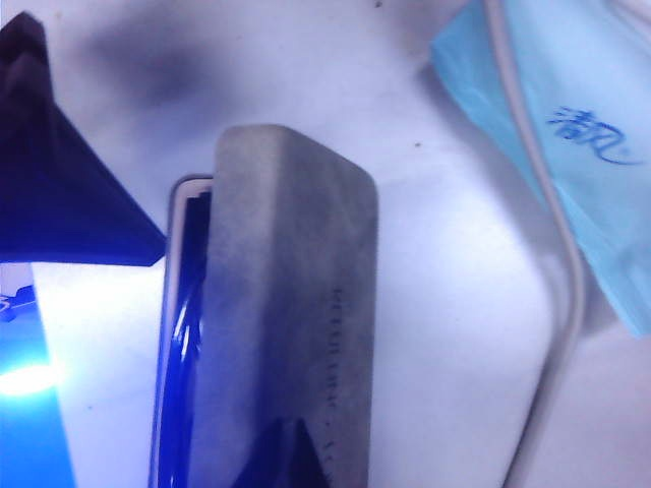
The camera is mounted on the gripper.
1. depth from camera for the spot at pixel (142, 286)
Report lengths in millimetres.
190 millimetres
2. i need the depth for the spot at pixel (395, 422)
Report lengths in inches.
6.7 inches
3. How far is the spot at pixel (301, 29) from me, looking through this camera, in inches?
7.5 inches
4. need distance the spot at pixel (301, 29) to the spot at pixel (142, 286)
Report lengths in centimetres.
12.3 centimetres
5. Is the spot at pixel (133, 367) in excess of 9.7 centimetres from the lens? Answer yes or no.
yes
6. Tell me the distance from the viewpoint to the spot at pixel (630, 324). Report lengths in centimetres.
14.2 centimetres
